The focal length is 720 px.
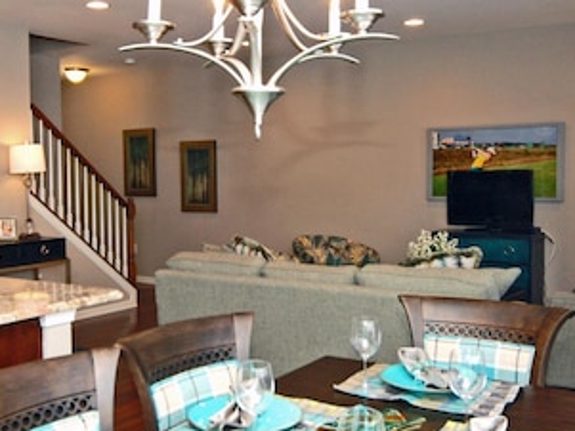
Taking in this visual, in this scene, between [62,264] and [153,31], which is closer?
[153,31]

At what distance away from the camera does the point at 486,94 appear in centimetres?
668

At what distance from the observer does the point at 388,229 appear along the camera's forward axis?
7.20 meters

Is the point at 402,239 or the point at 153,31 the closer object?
the point at 153,31

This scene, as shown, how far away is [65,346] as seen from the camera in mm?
2629

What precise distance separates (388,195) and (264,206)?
146 centimetres

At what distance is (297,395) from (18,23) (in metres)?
4.90

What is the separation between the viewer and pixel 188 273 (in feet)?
14.5

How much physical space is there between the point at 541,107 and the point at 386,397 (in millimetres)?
5134

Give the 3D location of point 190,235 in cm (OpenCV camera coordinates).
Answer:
(-117, 24, 847)

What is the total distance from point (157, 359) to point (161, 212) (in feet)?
22.5

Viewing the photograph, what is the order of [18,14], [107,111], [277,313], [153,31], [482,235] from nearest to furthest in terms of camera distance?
[153,31]
[277,313]
[18,14]
[482,235]
[107,111]

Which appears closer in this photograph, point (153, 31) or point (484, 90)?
point (153, 31)

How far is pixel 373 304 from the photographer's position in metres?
3.85

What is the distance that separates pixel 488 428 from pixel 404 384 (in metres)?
0.49

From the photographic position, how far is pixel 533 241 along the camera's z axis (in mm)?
6204

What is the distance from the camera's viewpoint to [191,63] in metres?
8.14

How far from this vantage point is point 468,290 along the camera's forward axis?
145 inches

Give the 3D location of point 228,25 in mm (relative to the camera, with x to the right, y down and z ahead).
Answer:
(-520, -1644, 6162)

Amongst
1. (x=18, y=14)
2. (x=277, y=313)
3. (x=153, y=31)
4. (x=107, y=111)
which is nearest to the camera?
(x=153, y=31)

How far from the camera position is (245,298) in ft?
13.8

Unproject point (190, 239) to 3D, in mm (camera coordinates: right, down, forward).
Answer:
(-1170, 284, 8466)

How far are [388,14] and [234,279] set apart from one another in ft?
8.74
